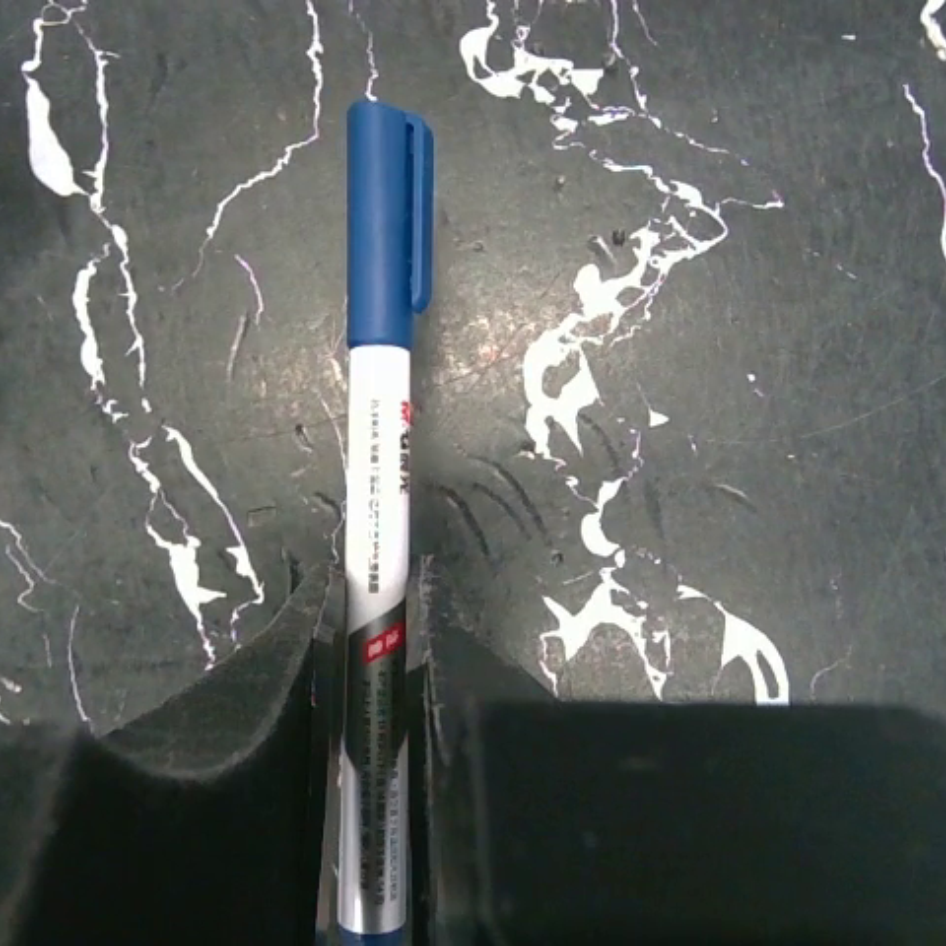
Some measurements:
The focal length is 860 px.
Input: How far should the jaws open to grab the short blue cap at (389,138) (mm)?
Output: A grasp on the short blue cap at (389,138) requires a jaw opening of about 14 mm.
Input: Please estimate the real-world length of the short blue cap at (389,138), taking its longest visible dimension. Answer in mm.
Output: In the real world, the longest dimension of the short blue cap at (389,138) is about 39 mm.
